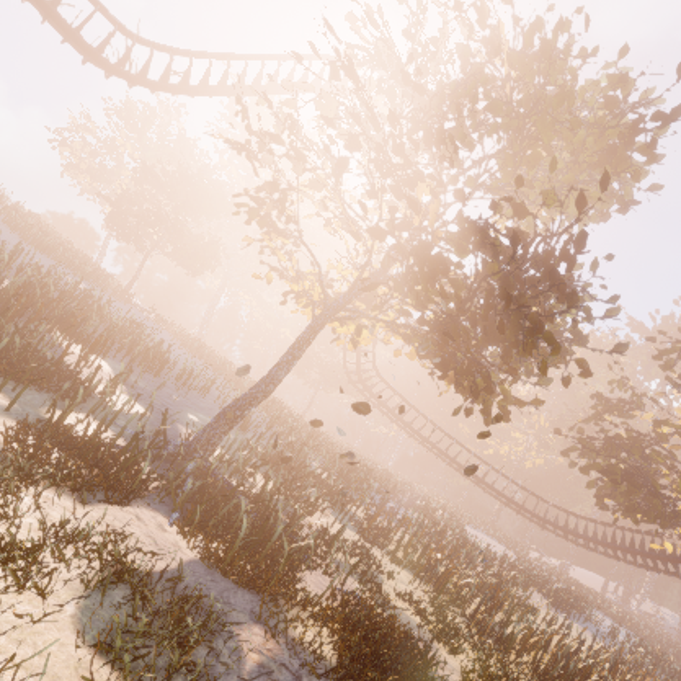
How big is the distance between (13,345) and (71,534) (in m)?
8.94

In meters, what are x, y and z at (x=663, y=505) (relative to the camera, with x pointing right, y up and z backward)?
(14.48, -7.38, -21.53)

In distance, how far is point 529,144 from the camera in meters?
13.5

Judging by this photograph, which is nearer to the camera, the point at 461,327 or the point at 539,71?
the point at 461,327

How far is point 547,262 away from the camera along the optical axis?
1108 centimetres

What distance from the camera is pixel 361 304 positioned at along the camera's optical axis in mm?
19908

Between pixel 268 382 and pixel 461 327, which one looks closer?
pixel 461 327

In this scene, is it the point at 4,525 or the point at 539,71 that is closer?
the point at 4,525

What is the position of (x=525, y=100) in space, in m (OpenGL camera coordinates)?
(4.69, 5.94, -13.46)

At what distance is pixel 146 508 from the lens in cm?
954

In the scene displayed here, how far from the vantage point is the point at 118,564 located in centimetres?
715

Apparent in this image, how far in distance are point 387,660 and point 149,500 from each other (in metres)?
5.28

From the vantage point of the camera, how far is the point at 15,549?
6135 mm

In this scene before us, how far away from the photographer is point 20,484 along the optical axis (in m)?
7.77

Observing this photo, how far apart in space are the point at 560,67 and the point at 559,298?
6026mm

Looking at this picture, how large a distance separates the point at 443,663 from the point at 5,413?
1001 centimetres

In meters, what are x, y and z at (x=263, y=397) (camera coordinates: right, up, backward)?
(-1.95, -1.56, -13.80)

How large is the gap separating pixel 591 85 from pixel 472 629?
16.0m

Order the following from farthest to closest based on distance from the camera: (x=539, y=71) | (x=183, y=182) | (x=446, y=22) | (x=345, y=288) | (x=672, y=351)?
(x=345, y=288)
(x=183, y=182)
(x=672, y=351)
(x=446, y=22)
(x=539, y=71)

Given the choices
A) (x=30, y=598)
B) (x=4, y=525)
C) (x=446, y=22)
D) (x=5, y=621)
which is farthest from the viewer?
(x=446, y=22)

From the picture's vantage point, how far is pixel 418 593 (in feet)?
50.2

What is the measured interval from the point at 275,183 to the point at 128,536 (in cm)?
875

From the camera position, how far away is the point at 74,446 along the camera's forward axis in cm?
994
